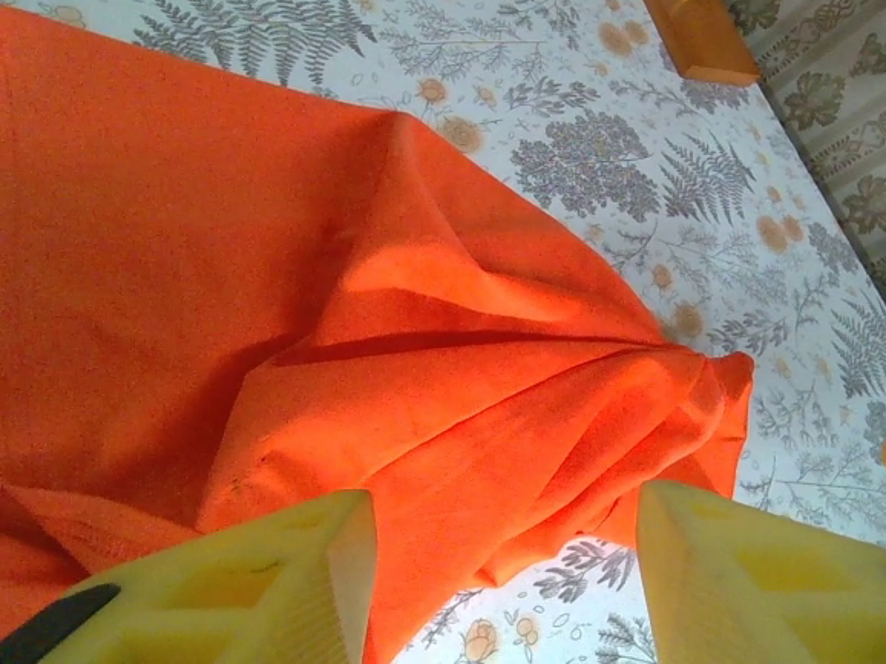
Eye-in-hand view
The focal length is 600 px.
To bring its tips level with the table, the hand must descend 210 mm.
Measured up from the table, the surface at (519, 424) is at 73 mm.
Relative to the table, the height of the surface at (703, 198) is 0 mm.
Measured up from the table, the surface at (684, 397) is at 83 mm.
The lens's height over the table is 296 mm.
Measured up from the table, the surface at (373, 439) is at 59 mm.
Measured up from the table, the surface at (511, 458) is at 71 mm.
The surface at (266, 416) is 54 mm above the table.
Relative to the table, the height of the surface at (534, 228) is 32 mm.
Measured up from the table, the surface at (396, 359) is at 59 mm.
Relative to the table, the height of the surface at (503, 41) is 0 mm.
